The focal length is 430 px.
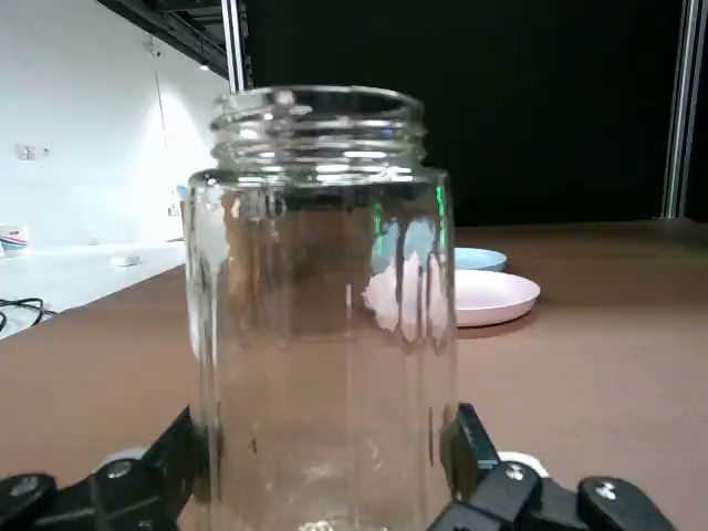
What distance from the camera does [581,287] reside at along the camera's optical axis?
53.2cm

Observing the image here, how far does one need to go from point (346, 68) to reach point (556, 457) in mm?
1138

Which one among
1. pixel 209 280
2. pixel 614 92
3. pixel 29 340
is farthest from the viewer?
pixel 614 92

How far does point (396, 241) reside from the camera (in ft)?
0.349

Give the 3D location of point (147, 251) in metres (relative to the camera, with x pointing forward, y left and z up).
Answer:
(1.071, 0.522, 0.050)

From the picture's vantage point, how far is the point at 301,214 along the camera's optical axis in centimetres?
10.0

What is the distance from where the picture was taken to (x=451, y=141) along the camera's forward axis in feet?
3.822

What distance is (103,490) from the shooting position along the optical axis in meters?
0.092

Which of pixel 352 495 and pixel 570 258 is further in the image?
pixel 570 258

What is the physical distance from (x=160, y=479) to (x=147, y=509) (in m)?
0.030

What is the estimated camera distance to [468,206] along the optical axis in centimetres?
120.2

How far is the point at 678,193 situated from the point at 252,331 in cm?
136.2

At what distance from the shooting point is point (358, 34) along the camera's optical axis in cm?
112.5

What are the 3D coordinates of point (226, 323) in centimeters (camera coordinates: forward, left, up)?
(10.8, 3.3, -1.3)

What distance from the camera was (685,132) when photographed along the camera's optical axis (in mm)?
1086

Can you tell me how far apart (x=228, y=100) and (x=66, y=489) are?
0.329ft

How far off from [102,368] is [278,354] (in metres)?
0.335

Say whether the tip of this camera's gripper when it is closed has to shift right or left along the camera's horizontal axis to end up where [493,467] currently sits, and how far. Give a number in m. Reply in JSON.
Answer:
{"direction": "right", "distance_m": 0.041}

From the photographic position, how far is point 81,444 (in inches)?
10.14

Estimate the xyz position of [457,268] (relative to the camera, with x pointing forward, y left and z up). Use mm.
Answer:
(645, -152, 5)

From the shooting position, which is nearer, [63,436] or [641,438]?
[641,438]

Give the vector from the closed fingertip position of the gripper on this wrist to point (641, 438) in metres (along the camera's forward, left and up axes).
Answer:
(0.076, -0.164, -0.041)

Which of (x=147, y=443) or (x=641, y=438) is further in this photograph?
(x=147, y=443)

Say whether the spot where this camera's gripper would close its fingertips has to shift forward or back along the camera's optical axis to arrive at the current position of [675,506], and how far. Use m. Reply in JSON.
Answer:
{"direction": "forward", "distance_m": 0.029}

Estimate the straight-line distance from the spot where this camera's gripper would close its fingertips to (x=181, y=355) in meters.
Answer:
0.279

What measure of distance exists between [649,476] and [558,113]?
1119 mm

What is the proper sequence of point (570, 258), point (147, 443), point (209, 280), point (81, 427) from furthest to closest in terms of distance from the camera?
point (570, 258)
point (81, 427)
point (147, 443)
point (209, 280)
